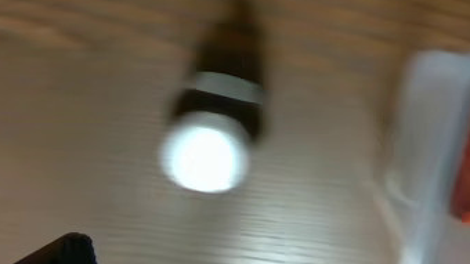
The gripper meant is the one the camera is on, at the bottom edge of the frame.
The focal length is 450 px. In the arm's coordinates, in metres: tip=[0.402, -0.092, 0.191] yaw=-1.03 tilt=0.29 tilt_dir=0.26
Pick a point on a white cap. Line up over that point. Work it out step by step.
White cap: at (203, 155)
Spot straight below the gripper: (261, 94)
Error right in the picture ≈ -0.026 m
Error up in the picture ≈ -0.007 m
Picture right, in the arm's axes = (cos(yaw), sin(yaw)) = (cos(-1.03), sin(-1.03)) = (0.515, -0.857)
Picture up, in the arm's axes = (-sin(yaw), cos(yaw)) = (0.857, 0.515)
Move = error right × picture right + error up × picture up = -0.026 × (0.515, -0.857) + (-0.007) × (0.857, 0.515) = (-0.019, 0.019) m
New position = tip + move = (0.402, -0.092) + (-0.019, 0.019) = (0.383, -0.073) m
Length of the move = √((-0.019)² + 0.019²) = 0.027 m
Already lined up (within 0.02 m)? 0.027 ≥ 0.02, so no
